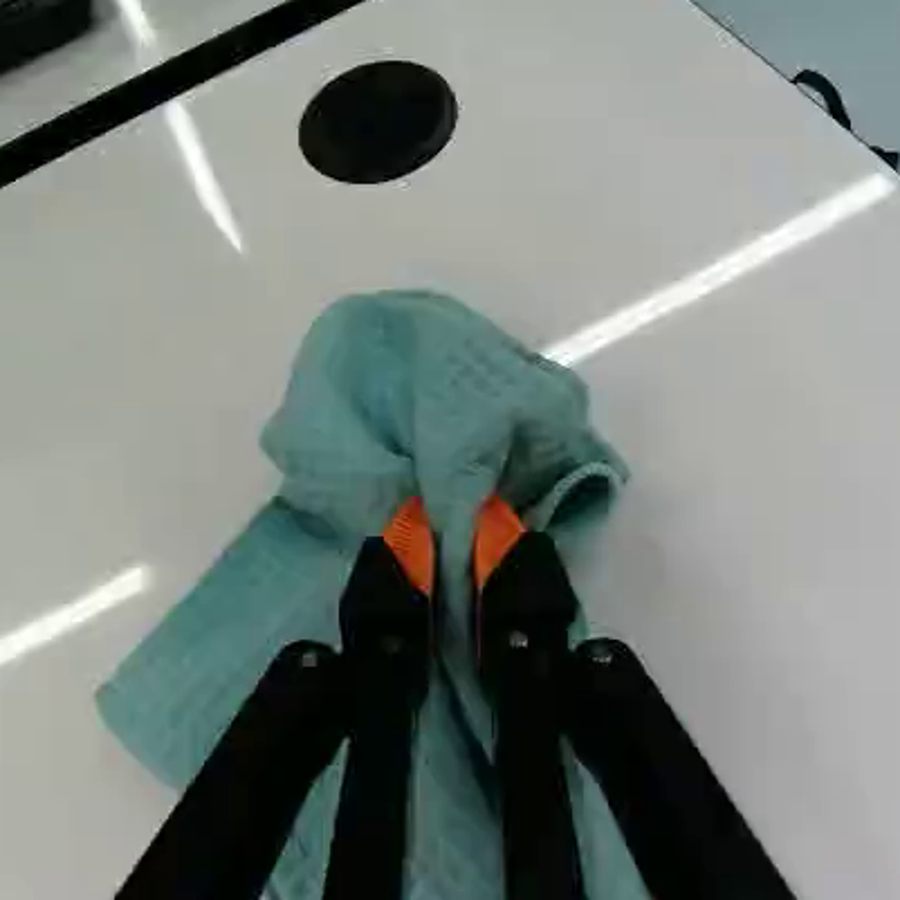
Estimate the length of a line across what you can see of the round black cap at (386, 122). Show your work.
True span ≈ 9.1 cm
Edge pixels: (299, 122), (456, 122)
Span in the image = 456 - 299 = 157 px
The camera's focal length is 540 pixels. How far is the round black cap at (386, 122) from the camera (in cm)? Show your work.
Depth = focal length × true span / span in the image = 540 × 9.1 / 157 = 31.3 cm
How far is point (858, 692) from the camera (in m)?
0.179
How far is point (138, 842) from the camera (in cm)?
19.1
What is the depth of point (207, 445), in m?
0.243
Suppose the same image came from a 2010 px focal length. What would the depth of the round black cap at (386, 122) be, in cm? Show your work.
Depth = focal length × true span / span in the image = 2010 × 9.1 / 157 = 116.5 cm
